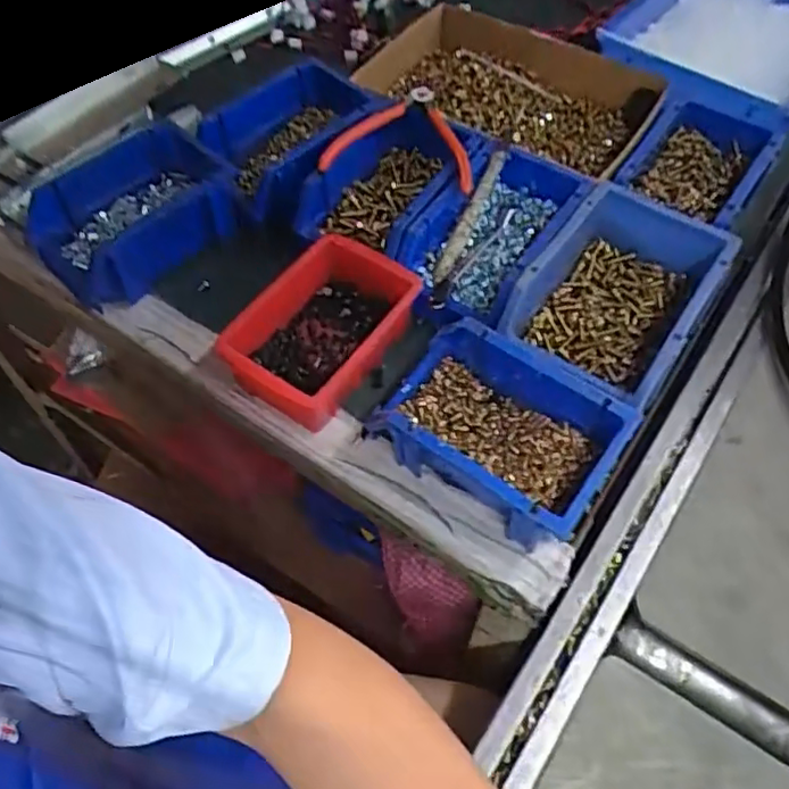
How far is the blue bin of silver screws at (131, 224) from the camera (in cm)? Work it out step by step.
Edges: (51, 271), (213, 153)
Real size ≈ 17.6 cm
Apparent size = √((213 - 51)² + (271 - 153)²) = 200 px
Focal length ≈ 710 px
Depth = focal length × real size / apparent size = 710 × 17.6 / 200 = 62.5 cm
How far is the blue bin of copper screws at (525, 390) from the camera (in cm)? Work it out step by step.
Edges: (410, 373), (598, 491)
Real size ≈ 15.7 cm
Apparent size = √((598 - 410)² + (491 - 373)²) = 222 px
Depth = focal length × real size / apparent size = 710 × 15.7 / 222 = 50.2 cm
